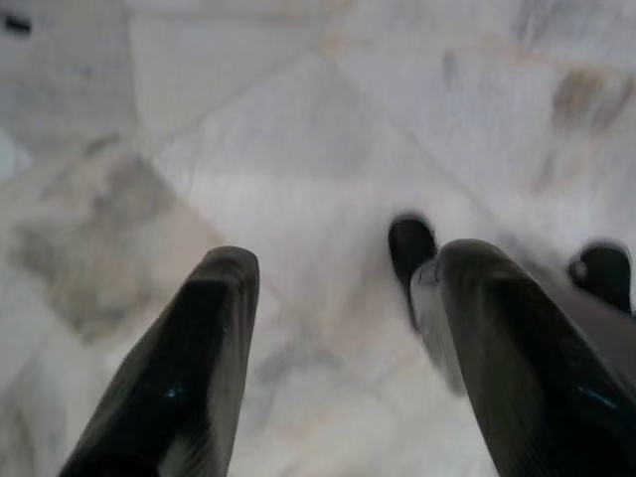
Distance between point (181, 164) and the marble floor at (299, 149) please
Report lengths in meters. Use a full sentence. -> A straight line from point (181, 164) to the marble floor at (299, 149) would be 0.196 m long.
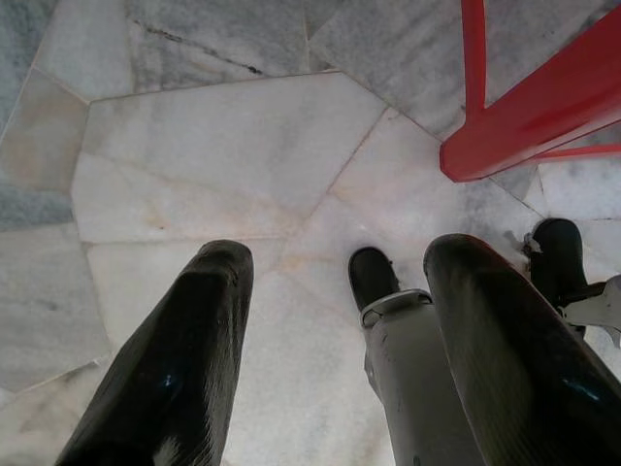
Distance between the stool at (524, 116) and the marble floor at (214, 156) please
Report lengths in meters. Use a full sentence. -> A straight line from the stool at (524, 116) to the marble floor at (214, 156) would be 0.450 m long.
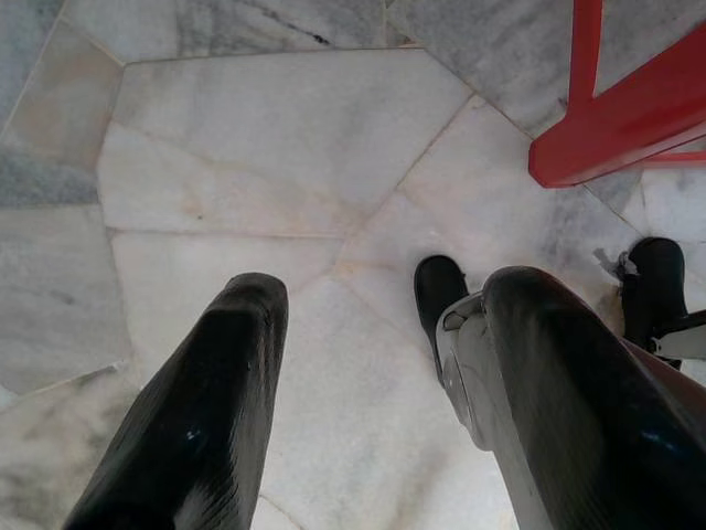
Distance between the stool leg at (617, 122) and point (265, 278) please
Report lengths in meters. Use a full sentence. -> A straight line from the stool leg at (617, 122) to point (265, 278) would be 0.436 m long.
